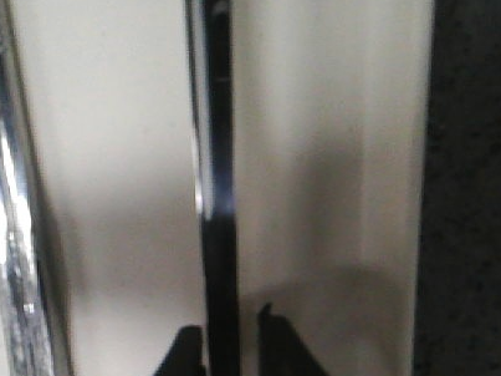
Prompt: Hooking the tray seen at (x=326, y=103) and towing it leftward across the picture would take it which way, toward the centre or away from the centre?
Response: Toward the centre

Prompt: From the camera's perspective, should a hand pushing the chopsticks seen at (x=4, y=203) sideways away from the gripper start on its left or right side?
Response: Right

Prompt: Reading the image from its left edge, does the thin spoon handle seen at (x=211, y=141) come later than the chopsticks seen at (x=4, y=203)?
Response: Yes

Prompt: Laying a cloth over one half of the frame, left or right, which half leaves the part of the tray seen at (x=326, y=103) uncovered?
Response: Left

